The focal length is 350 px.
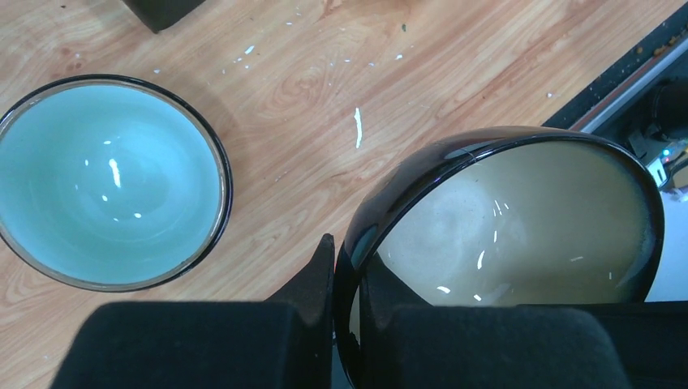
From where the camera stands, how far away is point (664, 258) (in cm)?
40.9

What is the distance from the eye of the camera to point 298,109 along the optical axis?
289 millimetres

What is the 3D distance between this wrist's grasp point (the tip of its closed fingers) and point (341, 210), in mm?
160

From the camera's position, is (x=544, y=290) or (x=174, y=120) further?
(x=174, y=120)

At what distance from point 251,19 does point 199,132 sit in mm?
121

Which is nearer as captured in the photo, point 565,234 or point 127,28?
point 565,234

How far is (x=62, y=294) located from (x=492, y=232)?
0.306m

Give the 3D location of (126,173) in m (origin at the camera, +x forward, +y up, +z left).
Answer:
(0.230, 0.016, 0.148)

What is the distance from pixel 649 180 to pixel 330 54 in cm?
23.8

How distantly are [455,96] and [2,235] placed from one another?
0.336m

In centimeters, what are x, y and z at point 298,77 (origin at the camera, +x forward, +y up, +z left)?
(28.6, 9.9, 4.2)

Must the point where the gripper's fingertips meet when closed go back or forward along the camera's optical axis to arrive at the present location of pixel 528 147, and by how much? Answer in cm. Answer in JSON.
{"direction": "back", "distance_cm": 2.3}

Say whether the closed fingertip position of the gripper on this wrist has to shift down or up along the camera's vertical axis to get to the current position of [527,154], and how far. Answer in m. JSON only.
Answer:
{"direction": "up", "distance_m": 0.035}

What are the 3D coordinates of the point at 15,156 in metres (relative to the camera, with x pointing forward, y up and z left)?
(0.188, 0.022, 0.182)

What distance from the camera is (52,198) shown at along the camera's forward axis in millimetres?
209

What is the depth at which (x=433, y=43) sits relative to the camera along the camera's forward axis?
311 mm

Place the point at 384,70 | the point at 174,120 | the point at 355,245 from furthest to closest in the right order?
the point at 384,70, the point at 174,120, the point at 355,245

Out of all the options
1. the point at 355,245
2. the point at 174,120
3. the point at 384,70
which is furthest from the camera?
the point at 384,70

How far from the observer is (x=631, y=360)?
0.406ft

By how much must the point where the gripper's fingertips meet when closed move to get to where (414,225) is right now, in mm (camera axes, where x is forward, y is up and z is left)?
(9, 6, -30)

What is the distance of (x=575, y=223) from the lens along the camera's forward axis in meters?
0.140

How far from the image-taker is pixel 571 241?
0.145 m

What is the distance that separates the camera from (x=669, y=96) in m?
0.354

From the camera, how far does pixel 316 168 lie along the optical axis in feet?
0.981

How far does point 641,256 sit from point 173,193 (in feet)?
0.832

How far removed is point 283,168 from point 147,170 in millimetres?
100
